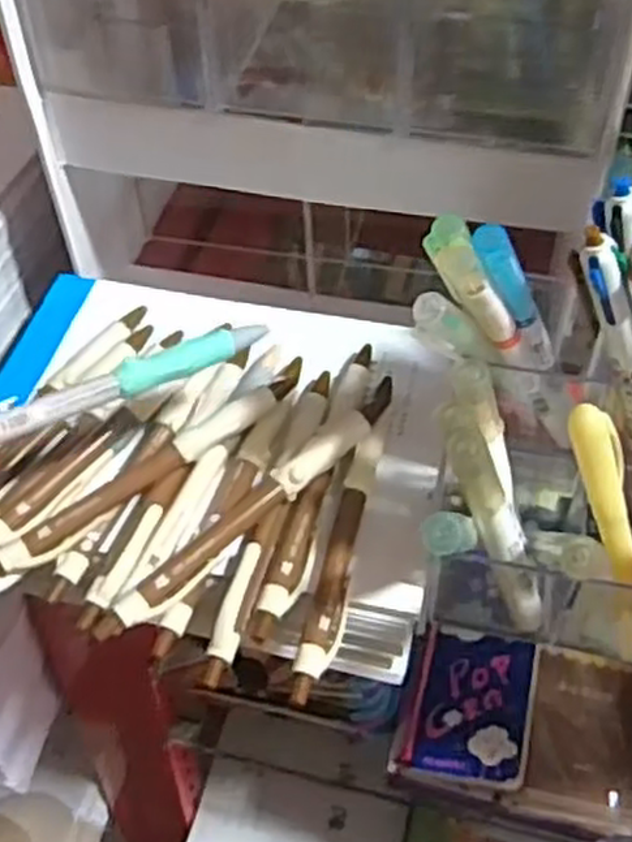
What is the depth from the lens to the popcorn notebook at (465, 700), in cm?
51.4
